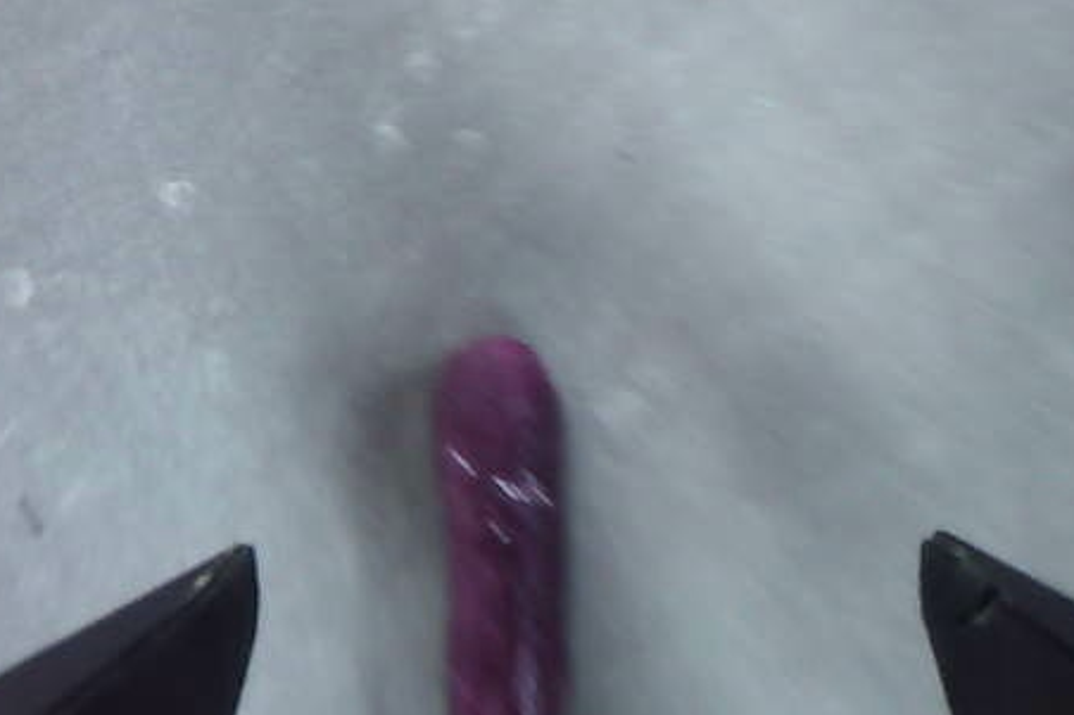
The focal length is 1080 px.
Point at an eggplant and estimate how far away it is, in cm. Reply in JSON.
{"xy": [493, 407], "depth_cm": 31.9}
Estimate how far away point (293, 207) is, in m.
0.40
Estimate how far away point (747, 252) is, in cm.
36.3
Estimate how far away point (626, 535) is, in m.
0.34
